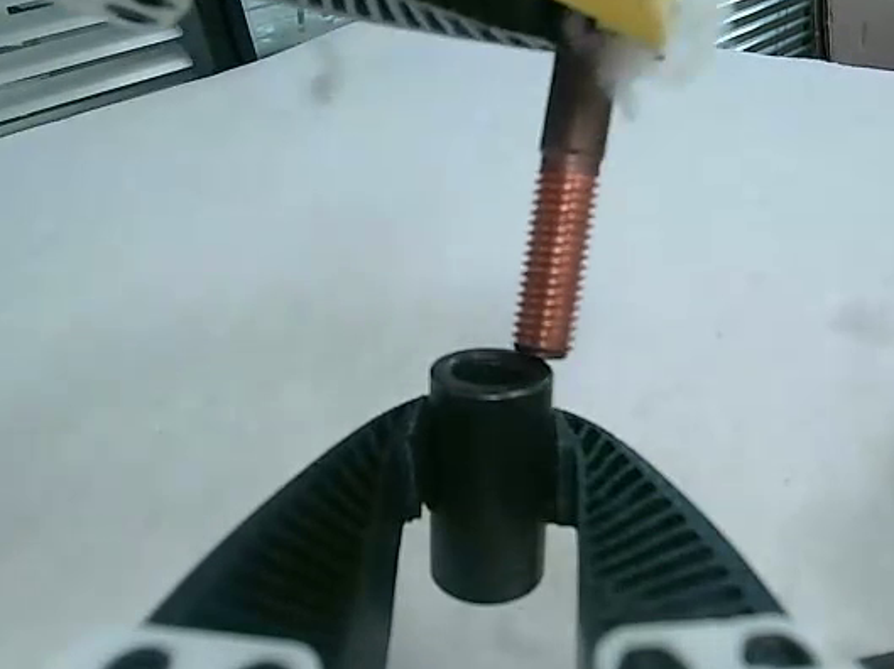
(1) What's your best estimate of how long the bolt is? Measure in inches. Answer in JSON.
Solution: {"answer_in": 1.8}
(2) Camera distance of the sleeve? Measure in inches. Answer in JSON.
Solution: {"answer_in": 4.5}
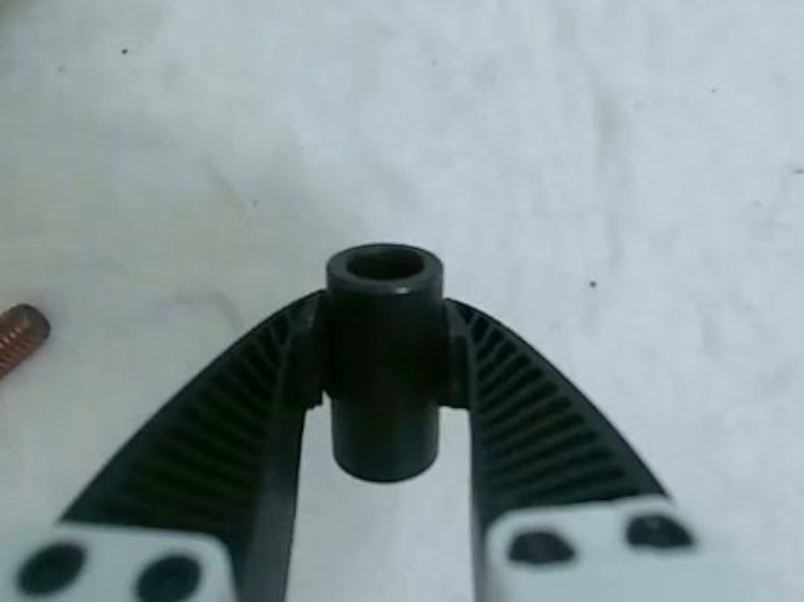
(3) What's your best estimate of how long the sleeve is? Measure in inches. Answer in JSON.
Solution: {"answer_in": 1.6}
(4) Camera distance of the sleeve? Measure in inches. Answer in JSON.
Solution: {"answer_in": 4.6}
